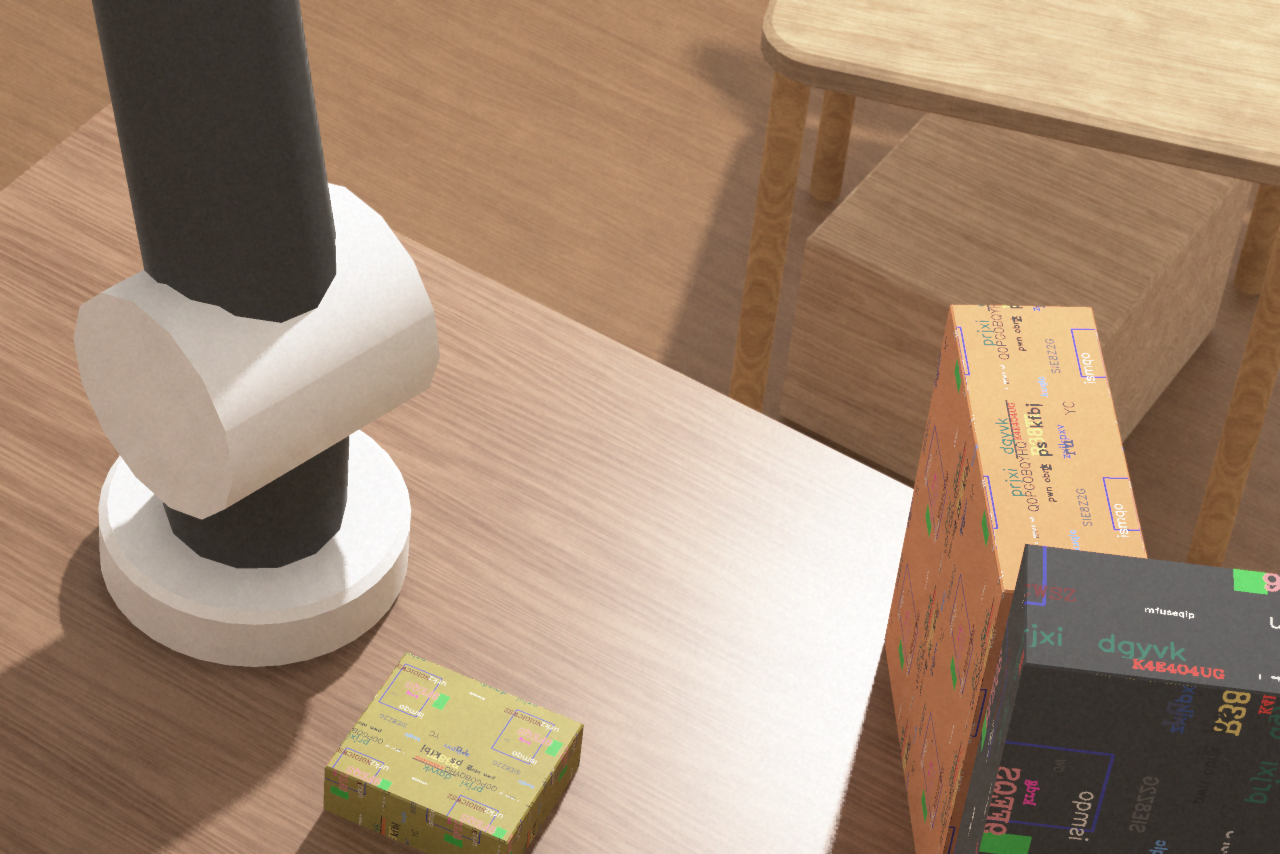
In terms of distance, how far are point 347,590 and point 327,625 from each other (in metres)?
0.02

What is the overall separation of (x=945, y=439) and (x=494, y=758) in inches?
9.00

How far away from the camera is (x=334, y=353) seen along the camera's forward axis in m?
1.47

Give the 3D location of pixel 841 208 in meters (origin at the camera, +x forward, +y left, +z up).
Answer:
(2.856, -0.160, 0.174)

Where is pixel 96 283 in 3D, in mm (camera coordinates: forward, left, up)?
(1710, 259, 68)

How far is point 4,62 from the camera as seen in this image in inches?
126.37

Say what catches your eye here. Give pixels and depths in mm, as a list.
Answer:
- box (452, 763): 1482 mm

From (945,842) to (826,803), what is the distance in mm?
92

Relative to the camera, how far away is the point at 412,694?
1507mm

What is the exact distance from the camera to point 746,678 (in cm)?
156.7

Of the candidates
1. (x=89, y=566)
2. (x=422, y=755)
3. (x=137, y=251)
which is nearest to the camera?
(x=422, y=755)

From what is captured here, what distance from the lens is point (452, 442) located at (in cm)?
165.5

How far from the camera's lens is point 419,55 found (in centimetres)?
326.6

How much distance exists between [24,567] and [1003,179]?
1.46 m

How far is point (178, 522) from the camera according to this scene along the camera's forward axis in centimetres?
154.3

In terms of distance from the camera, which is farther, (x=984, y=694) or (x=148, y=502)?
(x=148, y=502)

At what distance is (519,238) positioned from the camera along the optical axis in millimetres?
3100
